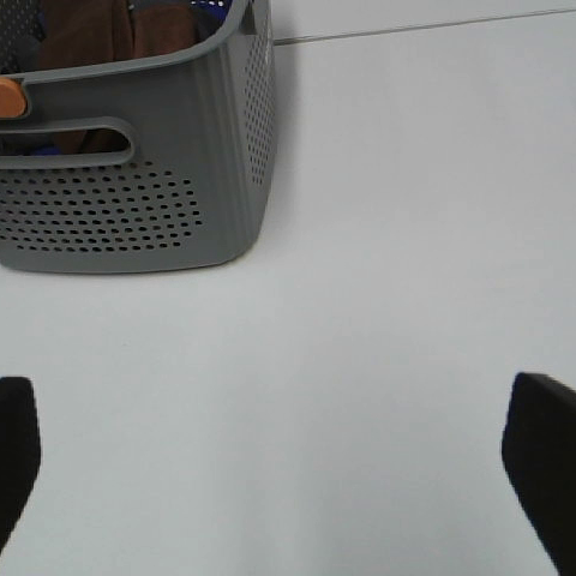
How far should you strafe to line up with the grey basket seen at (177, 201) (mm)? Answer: 59 left
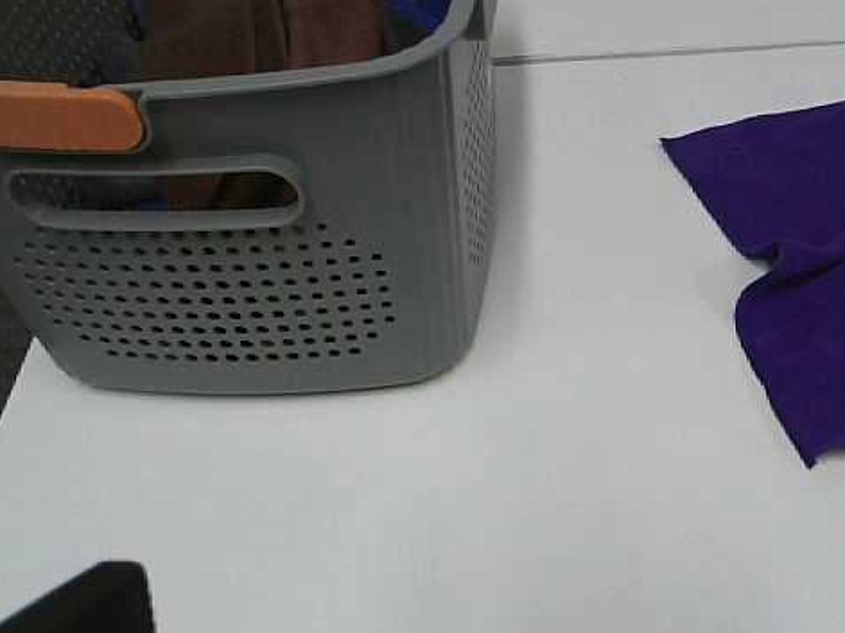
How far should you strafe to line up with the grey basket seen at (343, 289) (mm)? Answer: 69 left
